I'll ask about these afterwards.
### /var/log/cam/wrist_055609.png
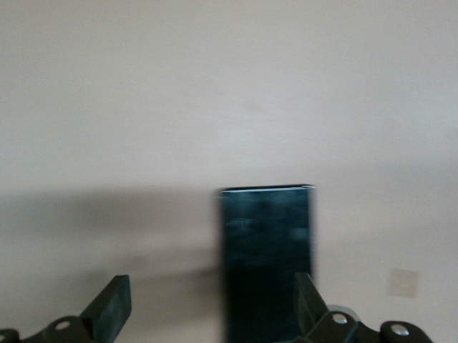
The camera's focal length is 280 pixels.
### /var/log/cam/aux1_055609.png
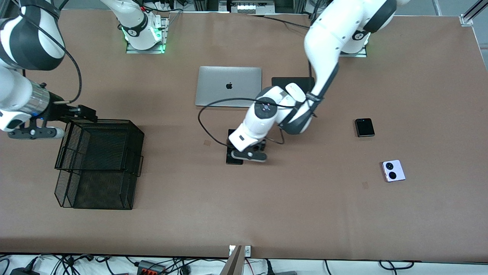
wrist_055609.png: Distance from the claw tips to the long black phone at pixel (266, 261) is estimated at 0.060 m.
